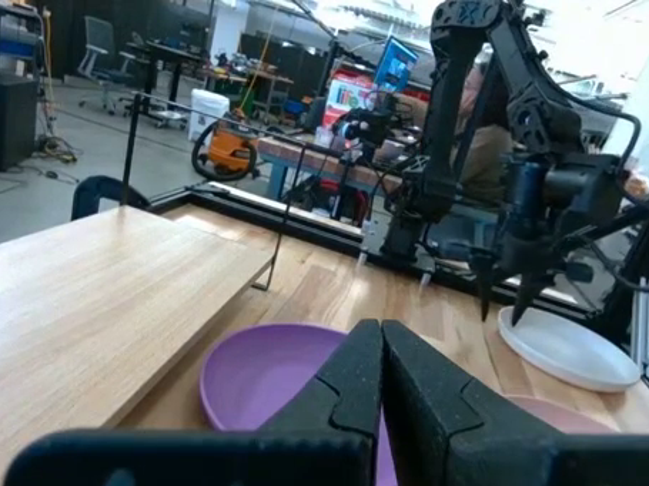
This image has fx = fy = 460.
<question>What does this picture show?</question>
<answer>It shows a robot workspace in a busy lab, with a black robot arm and gripper fingers around a wooden table set with dishes.</answer>
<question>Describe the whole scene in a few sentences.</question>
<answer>Black gripper fingers reach in from the bottom edge over a wooden tabletop that holds several round dishes, with a pale wooden board on the left. Another black robot arm stands on the right, its gripper pointing down near a white dish. Behind the table is a cluttered workshop with desks, an office chair, cables and an orange and black machine on the floor.</answer>
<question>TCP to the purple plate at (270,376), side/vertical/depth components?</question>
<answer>Left 7.3 centimetres / down 17.5 centimetres / forward 24.2 centimetres</answer>
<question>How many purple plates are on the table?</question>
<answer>Just one.</answer>
